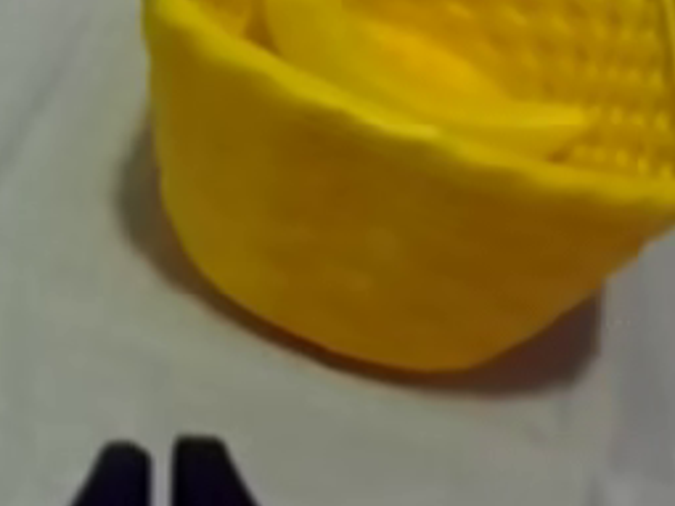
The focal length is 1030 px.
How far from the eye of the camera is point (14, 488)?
0.276m

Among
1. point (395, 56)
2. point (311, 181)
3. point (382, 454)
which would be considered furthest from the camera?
point (395, 56)

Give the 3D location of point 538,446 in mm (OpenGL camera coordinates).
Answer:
(69, -65, -342)

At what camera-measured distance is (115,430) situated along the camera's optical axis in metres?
0.299

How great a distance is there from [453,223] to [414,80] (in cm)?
19.1

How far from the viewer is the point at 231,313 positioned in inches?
13.42

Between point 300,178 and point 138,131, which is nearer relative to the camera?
point 300,178

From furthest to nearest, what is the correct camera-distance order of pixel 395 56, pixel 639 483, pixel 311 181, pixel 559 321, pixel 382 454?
pixel 395 56 → pixel 559 321 → pixel 639 483 → pixel 382 454 → pixel 311 181

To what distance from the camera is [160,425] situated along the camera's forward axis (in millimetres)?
305

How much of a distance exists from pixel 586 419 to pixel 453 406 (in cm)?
5.2

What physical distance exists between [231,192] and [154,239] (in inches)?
2.58

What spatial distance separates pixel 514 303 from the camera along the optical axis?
12.16 inches

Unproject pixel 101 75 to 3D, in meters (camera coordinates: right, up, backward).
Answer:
(-0.093, 0.072, -0.401)

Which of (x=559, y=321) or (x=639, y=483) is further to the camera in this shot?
(x=559, y=321)

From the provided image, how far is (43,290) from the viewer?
0.325 meters

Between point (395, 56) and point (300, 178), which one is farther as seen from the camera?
point (395, 56)

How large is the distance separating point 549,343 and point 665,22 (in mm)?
130

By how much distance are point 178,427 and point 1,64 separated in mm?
176

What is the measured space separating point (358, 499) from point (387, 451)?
2.1 centimetres

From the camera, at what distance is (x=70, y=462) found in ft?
0.942

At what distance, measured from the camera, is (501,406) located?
34.9cm

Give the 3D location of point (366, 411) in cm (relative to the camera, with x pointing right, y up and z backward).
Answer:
(1.0, -5.1, -33.2)

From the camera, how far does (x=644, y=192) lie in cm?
27.1
